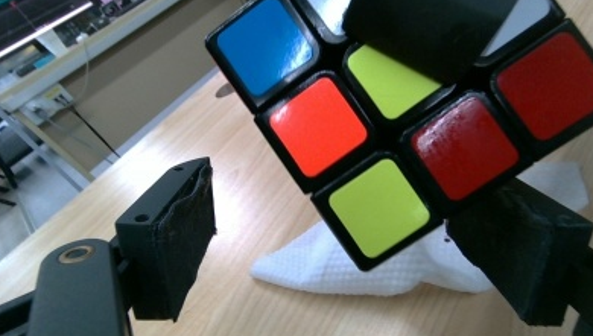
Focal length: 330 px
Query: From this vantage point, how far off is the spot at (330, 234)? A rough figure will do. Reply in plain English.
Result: Around 189 mm.
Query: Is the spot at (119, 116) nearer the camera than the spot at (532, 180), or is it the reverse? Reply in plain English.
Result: The spot at (532, 180), it seems.
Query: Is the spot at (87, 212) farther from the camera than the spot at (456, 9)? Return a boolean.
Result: True
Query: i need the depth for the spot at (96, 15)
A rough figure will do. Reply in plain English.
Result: About 1638 mm.
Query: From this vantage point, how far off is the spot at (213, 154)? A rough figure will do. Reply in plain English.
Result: Estimated at 353 mm.
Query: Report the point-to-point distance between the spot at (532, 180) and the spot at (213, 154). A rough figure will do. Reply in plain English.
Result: It's about 280 mm.
